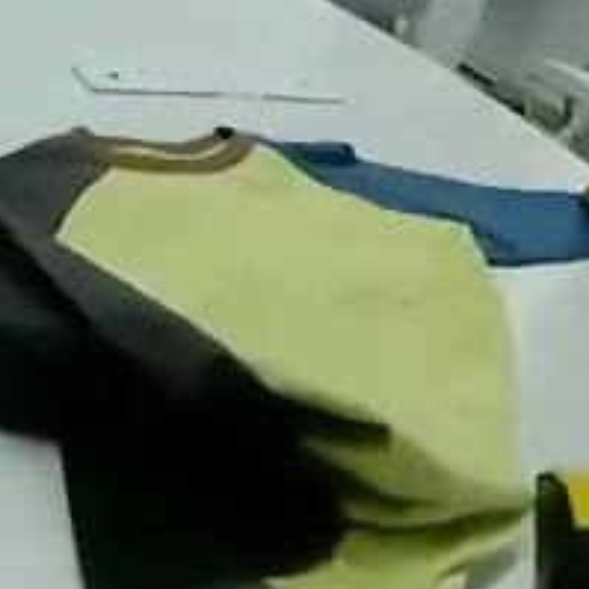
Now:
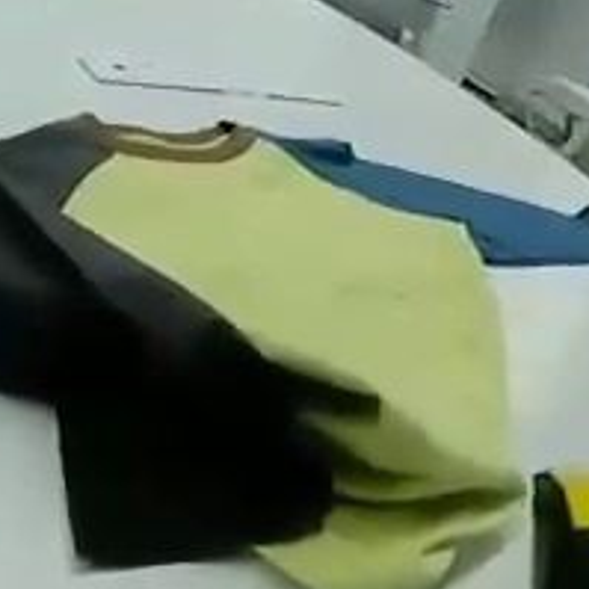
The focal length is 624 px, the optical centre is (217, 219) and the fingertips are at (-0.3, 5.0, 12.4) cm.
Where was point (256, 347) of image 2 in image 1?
[260, 379]
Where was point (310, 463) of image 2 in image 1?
[318, 485]
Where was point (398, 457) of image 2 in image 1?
[408, 483]
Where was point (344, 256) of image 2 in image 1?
[346, 263]
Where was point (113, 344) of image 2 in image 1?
[114, 381]
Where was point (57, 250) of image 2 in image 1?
[52, 283]
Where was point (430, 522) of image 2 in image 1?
[443, 546]
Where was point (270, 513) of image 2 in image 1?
[280, 542]
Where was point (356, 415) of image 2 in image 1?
[364, 443]
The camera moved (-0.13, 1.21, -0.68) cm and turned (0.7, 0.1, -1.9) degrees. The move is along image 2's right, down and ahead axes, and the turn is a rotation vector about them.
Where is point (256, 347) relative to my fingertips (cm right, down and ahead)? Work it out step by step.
Same point in image 1: (260, 379)
Lens distortion: small
With the camera's turn undone = (260, 379) rotated by (-0.7, -0.1, 1.9) degrees = (254, 388)
Disparity in y = 388 - 347 = 41 px
Pixels from centre = 388 - 219 = 169 px
Depth = (focal length * move down - pixels from centre * move ahead) / disparity = (624 * 1.21 - 169 * (-0.68)) / 41 = (755.04 - (-114.92)) / 41 = 869.96 / 41 = 21.2 cm
Right of the camera = (x - centre x) * depth / focal length = (256 - 217) * 21.2 / 624 = 1.3 cm
Down from the camera = (y - centre y) * depth / focal length = (347 - 219) * 21.2 / 624 = 4.3 cm
From the fingertips = (right, down, depth) - fingertips = (1.3, 4.3, 21.2) - (-0.3, 5.0, 12.4) = (1.6, -0.7, 8.8) cm
Would closing now pinch that exact spot? no
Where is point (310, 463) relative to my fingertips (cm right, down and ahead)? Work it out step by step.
Same point in image 1: (318, 485)
Lens distortion: too large to triangulate
Depth by eye ≈ 21.0 cm
Right of the camera ≈ 3.3 cm
Down from the camera ≈ 8.8 cm
From the fingertips = (right, down, depth) - fingertips = (3.3, 8.8, 21.0) - (-0.3, 5.0, 12.4) = (3.6, 3.8, 8.6) cm
Would closing now pinch that exact spot? no
